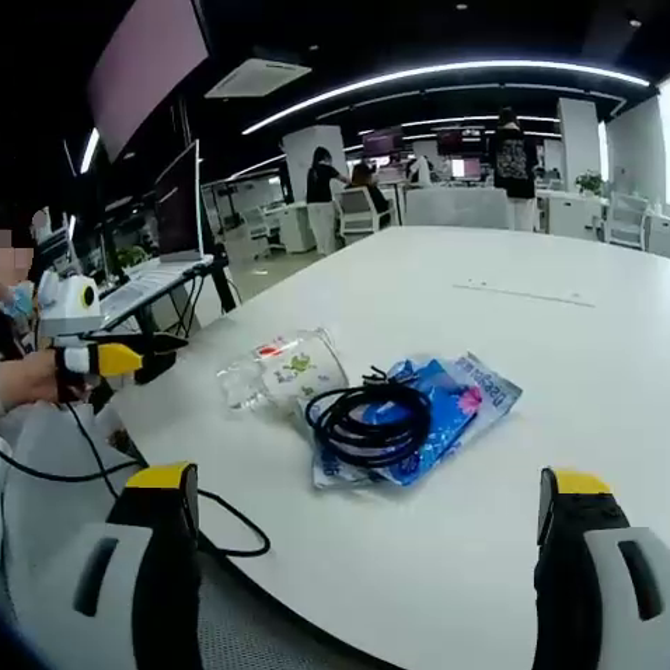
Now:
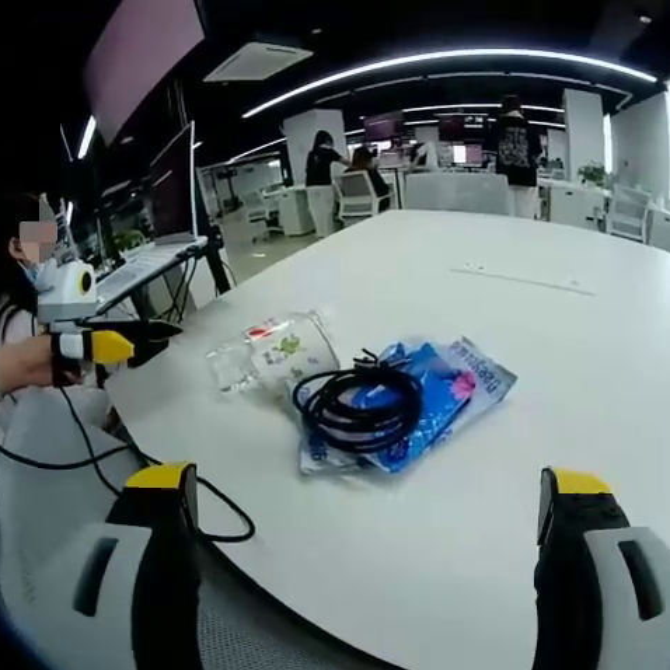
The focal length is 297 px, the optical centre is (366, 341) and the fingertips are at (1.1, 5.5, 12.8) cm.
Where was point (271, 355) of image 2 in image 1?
[281, 373]
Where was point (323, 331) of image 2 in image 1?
[332, 349]
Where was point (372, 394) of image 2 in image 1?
[382, 410]
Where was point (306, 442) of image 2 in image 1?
[318, 457]
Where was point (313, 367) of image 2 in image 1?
[323, 385]
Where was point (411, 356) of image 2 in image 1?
[419, 373]
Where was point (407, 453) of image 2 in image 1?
[418, 466]
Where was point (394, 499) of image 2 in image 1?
[405, 511]
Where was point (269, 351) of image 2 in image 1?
[280, 369]
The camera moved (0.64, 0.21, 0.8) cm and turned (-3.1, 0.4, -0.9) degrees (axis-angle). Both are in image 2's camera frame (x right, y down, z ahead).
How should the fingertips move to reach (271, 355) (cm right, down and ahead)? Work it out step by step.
In image 1: (281, 373)
Lens distortion: small
With the camera's turn undone = (281, 373) rotated by (3.1, -0.4, 0.9) degrees = (279, 356)
Shift in x = 279 - 271 = 8 px, too small to triangulate
Estimated depth ≈ 29.4 cm
Right of the camera ≈ -9.7 cm
Down from the camera ≈ 1.4 cm
From the fingertips = (right, down, depth) - fingertips = (-9.7, 1.4, 29.4) - (1.1, 5.5, 12.8) = (-10.8, -4.1, 16.6) cm
Between the fingers? no
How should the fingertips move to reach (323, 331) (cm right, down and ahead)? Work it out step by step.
In image 1: (332, 349)
Lens distortion: small
With the camera's turn undone = (332, 349) rotated by (3.1, -0.4, 0.9) degrees = (330, 332)
Shift in x = 330 - 323 = 7 px, too small to triangulate
Estimated depth ≈ 30.7 cm
Right of the camera = (x - centre x) * depth / focal length = (323 - 366) * 30.7 / 297 = -4.4 cm
Down from the camera = (y - centre y) * depth / focal length = (331 - 341) * 30.7 / 297 = -1.0 cm
From the fingertips = (right, down, depth) - fingertips = (-4.4, -1.0, 30.7) - (1.1, 5.5, 12.8) = (-5.5, -6.5, 17.9) cm
Between the fingers? no
